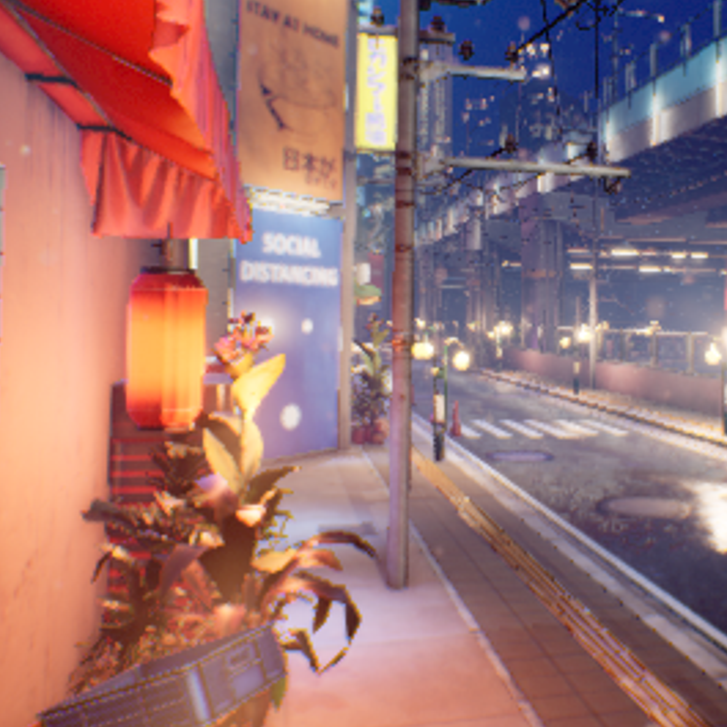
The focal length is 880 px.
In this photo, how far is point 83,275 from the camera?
596 centimetres

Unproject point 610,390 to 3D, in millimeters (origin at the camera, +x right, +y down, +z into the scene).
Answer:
(8890, 926, 30319)

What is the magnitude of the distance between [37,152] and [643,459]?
14847mm

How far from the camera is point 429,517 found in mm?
11742

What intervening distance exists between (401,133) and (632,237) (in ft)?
129

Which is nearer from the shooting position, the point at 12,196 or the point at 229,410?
the point at 12,196

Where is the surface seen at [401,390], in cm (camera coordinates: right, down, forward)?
(44, 24, 865)

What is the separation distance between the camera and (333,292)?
55.2 ft

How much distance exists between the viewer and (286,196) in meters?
15.9

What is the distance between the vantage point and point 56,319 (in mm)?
5286

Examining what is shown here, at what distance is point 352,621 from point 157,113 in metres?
3.12

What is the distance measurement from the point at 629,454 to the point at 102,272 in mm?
13858

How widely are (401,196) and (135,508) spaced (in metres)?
3.76

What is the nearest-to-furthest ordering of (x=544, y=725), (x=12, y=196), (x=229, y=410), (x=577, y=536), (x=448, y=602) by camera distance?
(x=12, y=196)
(x=544, y=725)
(x=229, y=410)
(x=448, y=602)
(x=577, y=536)

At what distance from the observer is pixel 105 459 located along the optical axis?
7009mm

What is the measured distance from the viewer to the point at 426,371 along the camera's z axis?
44.7 m

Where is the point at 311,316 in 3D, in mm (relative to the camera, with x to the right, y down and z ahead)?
(-811, -914, 16404)

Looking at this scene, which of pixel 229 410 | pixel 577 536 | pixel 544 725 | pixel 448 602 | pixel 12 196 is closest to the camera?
pixel 12 196

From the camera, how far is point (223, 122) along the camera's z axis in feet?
10.4

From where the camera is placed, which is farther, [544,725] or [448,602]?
[448,602]

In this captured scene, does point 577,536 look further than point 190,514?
Yes

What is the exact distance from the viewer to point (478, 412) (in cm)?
2593

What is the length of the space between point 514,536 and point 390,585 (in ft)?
7.87
